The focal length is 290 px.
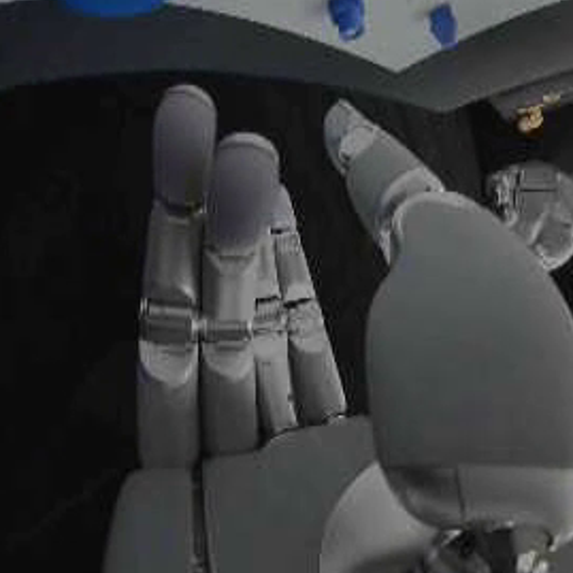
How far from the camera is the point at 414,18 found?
0.16 m

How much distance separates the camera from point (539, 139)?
5.260 feet

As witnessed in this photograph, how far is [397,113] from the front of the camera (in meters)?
1.07

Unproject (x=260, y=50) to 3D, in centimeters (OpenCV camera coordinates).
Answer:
(-2.5, -13.9, 18.5)

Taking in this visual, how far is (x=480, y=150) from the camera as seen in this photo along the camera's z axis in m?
2.04

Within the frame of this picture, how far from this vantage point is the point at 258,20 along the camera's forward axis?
0.458 feet

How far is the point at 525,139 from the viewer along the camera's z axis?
170.4 cm

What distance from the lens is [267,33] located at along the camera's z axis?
165mm

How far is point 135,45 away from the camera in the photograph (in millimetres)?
133

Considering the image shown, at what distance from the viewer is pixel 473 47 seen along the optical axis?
0.774ft

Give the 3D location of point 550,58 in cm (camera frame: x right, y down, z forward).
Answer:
(41.2, -29.4, 26.3)
